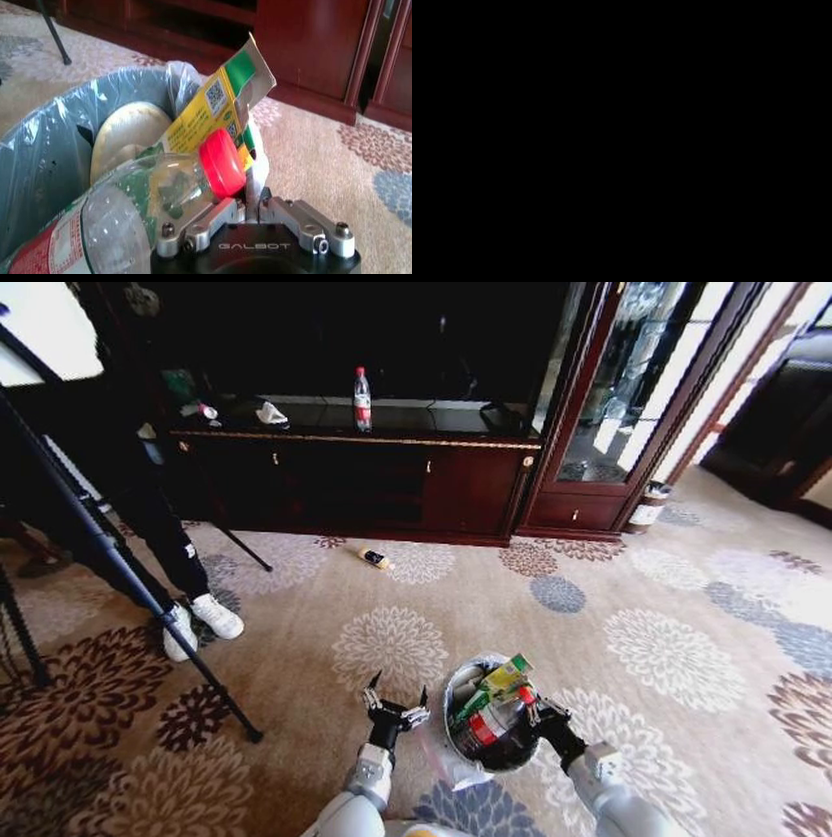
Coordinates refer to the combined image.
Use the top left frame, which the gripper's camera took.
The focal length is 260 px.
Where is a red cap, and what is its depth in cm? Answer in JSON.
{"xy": [221, 162], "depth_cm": 15.9}
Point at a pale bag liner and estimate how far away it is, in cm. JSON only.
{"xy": [50, 145], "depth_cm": 23.1}
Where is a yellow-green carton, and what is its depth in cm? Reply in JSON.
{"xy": [213, 101], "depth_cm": 22.2}
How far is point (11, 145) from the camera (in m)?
0.20
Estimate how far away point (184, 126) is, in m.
0.23
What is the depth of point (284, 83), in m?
1.22
